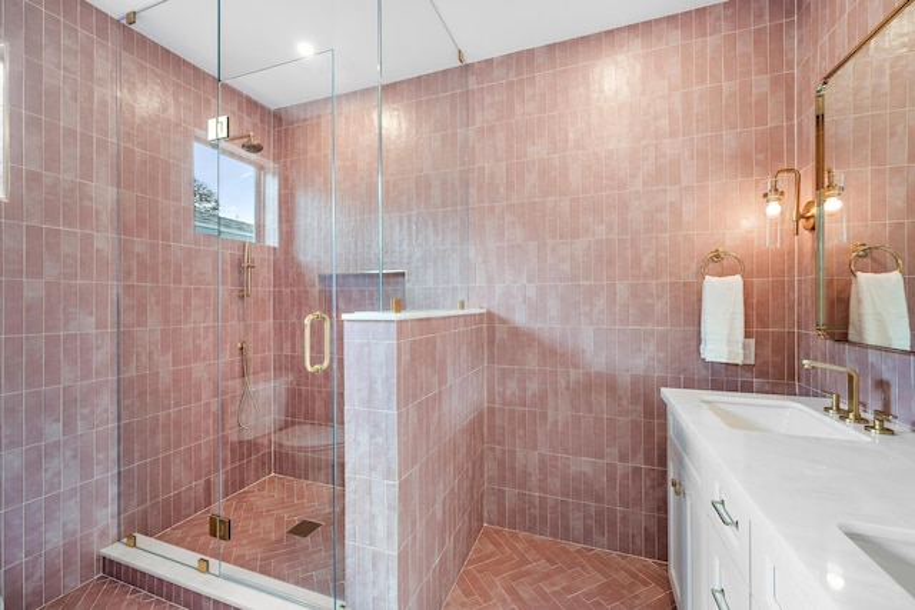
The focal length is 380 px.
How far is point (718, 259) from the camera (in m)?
1.98
